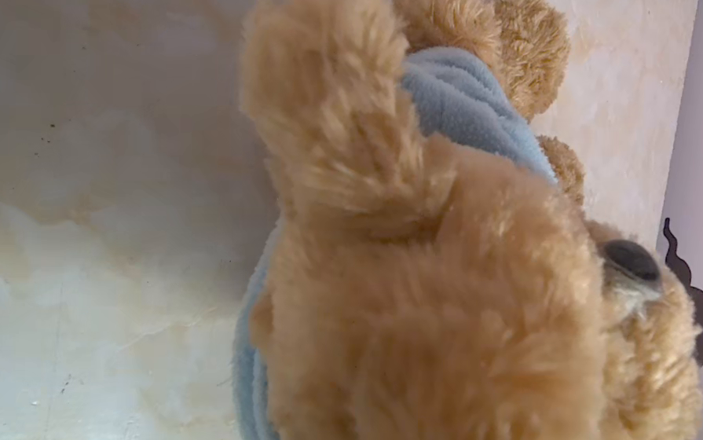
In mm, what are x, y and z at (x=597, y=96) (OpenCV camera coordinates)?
(227, -107, 442)

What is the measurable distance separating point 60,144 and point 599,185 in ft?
1.43

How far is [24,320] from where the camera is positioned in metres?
0.19

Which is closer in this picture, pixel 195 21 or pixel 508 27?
pixel 195 21

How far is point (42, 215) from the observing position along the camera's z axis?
186 millimetres

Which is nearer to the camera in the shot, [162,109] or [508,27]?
[162,109]

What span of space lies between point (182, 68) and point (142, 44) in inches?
0.57

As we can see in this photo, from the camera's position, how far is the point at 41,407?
19.6 cm

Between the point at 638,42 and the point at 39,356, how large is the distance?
54.0 cm

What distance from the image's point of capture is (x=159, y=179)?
0.675 ft

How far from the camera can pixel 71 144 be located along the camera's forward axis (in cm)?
18.7

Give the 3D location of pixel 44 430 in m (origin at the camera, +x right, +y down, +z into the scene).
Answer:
(-0.092, 0.061, 0.198)

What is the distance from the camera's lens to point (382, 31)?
92mm

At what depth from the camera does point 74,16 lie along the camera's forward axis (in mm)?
181

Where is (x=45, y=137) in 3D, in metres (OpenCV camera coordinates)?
(-0.088, -0.024, 0.182)

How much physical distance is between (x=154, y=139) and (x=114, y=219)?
1.10 inches

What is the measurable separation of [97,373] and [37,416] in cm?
1.8

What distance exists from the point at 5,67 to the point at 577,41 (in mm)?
376

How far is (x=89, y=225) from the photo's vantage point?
0.638 ft

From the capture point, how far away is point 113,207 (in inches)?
7.79
